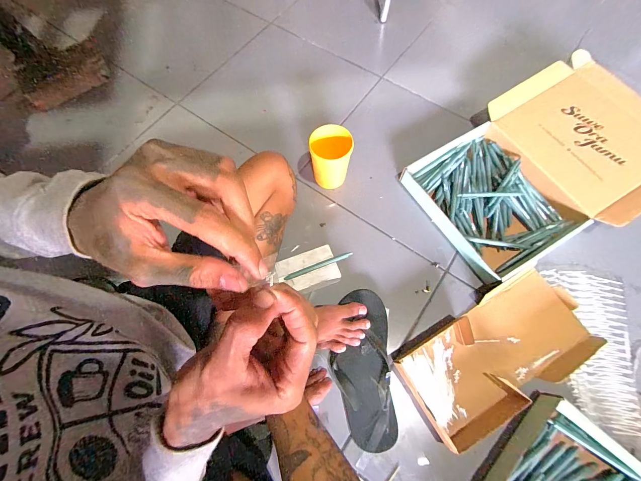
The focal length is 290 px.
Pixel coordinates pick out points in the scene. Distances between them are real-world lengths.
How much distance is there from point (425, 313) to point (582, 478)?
0.331 m

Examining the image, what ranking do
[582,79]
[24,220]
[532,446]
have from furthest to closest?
[582,79]
[532,446]
[24,220]

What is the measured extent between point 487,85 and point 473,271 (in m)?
0.530

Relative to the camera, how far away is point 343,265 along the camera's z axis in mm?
622

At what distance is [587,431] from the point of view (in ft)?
1.564

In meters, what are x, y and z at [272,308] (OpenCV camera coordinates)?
(-0.032, 0.046, 0.192)

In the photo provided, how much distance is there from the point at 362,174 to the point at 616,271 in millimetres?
560

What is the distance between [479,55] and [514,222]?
0.519 m

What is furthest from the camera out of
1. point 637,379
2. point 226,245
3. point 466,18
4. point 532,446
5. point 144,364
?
point 466,18

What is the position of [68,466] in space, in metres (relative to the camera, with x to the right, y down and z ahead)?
(-0.210, 0.189, 0.240)

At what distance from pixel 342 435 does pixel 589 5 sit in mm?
1418

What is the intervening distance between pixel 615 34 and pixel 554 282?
0.924 m

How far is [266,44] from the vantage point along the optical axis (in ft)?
2.818

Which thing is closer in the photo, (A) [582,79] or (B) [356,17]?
(A) [582,79]

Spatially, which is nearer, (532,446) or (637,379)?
(532,446)

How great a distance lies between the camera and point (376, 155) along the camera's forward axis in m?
0.708

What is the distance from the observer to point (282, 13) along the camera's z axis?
895 mm

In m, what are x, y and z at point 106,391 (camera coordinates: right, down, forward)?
(-0.227, 0.159, 0.305)

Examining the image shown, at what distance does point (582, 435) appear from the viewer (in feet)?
1.562

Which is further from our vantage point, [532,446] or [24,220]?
[532,446]

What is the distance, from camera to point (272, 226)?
21.52 inches

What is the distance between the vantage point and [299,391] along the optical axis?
0.203m

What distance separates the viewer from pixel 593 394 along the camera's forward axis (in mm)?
509
